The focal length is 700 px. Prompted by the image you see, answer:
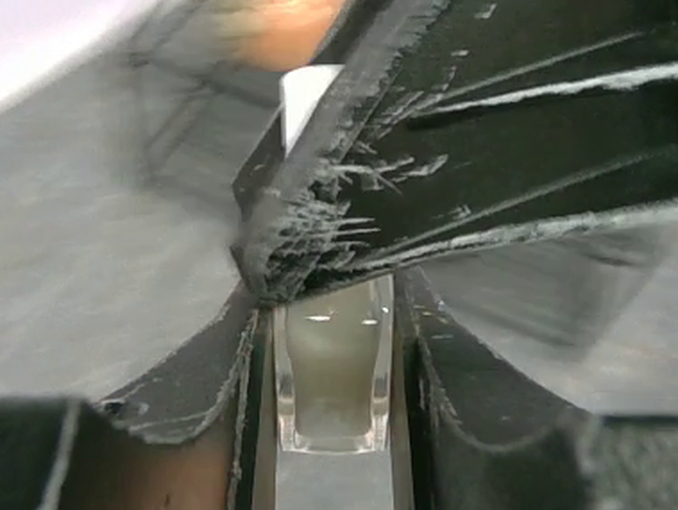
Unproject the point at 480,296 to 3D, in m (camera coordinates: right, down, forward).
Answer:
(0.128, 0.036, 0.641)

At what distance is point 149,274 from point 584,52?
0.56 m

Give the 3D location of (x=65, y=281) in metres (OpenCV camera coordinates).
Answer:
(-0.233, 0.022, 0.602)

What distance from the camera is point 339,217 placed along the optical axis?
0.343ft

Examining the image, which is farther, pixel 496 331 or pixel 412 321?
pixel 496 331

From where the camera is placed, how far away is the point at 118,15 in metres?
0.81

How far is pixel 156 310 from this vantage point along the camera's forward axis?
59.7 centimetres

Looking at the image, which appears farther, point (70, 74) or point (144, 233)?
point (70, 74)

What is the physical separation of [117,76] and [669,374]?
623 mm

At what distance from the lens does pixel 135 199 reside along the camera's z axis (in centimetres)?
65.8

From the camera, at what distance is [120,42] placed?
0.78m

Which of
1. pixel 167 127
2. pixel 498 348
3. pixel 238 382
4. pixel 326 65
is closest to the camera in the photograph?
pixel 238 382

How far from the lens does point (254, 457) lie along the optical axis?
0.325ft

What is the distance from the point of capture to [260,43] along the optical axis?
1.827ft

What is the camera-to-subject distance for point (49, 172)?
2.180ft

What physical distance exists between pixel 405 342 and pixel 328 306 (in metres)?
0.02

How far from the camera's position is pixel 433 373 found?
0.10 meters

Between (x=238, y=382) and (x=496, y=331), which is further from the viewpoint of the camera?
(x=496, y=331)

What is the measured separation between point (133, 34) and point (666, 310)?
0.64m

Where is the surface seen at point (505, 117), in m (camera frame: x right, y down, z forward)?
(0.024, -0.020, 0.100)

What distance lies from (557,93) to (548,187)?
1.6cm

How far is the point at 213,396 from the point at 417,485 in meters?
0.04

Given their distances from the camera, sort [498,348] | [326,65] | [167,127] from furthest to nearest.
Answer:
[167,127], [498,348], [326,65]
